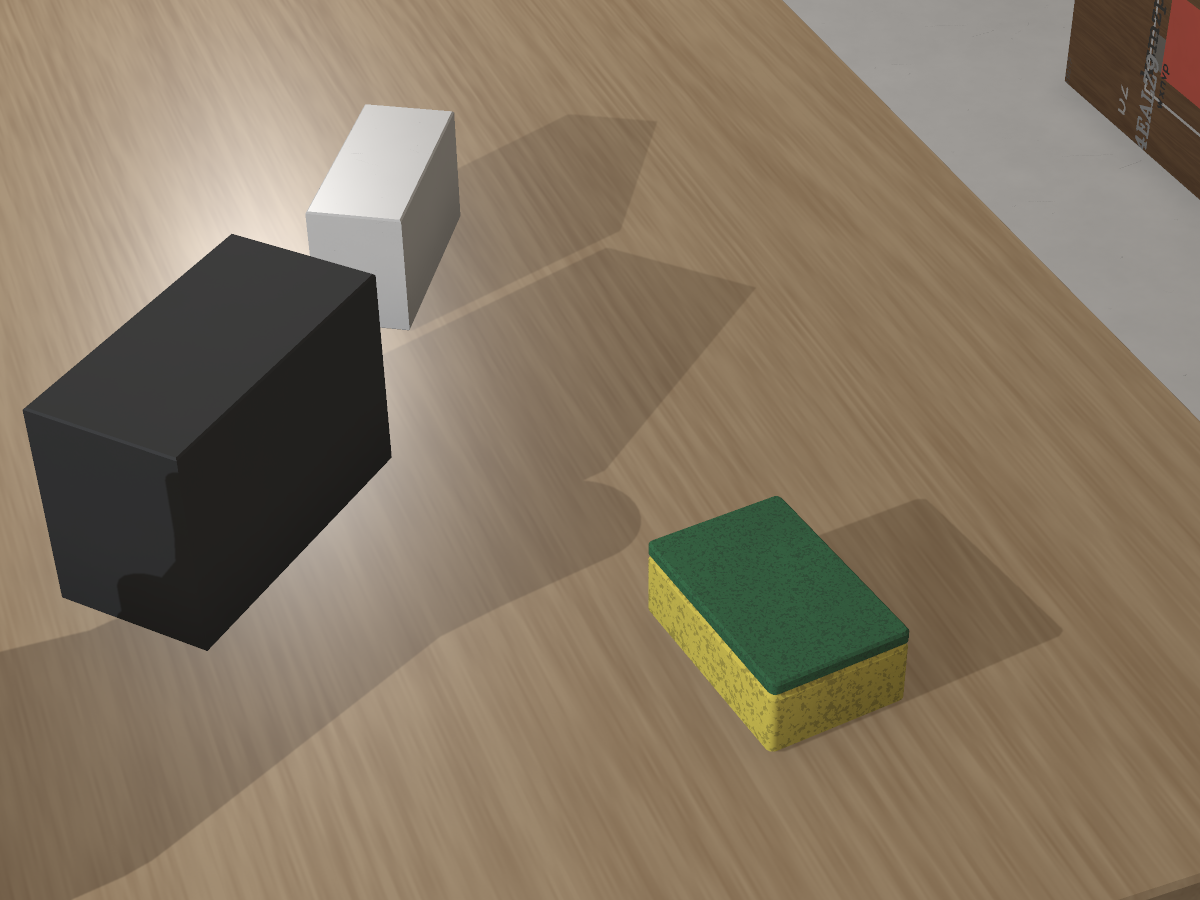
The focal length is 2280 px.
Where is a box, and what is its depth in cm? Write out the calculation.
Position in the image: (212, 438)
Edges: (60, 588), (362, 271)
Apparent size = sqrt((362 - 60)^2 + (588 - 271)^2) = 438 px
Real size: about 16.6 cm
Distance = focal length * real size / apparent size = 2280 * 16.6 / 438 = 86.4 cm
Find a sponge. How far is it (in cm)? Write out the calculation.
Position in the image: (777, 622)
Edges: (698, 524), (860, 716)
Apparent size = sqrt((860 - 698)^2 + (716 - 524)^2) = 251 px
Real size: about 9.4 cm
Distance = focal length * real size / apparent size = 2280 * 9.4 / 251 = 85.4 cm
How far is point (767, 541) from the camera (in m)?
0.834
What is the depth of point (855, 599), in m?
0.808
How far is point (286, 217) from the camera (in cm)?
108.0
